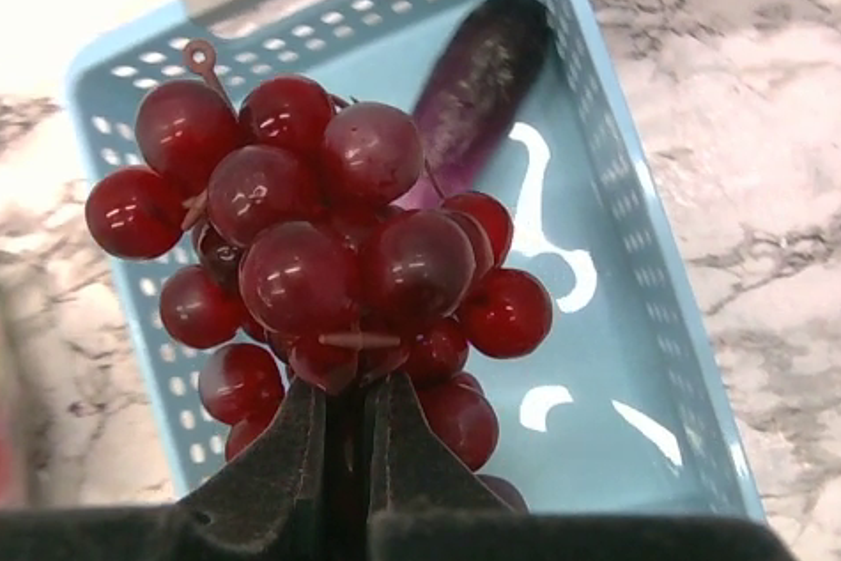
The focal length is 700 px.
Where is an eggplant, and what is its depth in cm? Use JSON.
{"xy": [484, 75], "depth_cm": 28.9}
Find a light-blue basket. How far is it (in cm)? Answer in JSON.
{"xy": [618, 423], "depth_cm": 31.7}
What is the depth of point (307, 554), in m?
0.073
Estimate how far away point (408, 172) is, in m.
0.131
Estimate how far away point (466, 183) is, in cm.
30.2
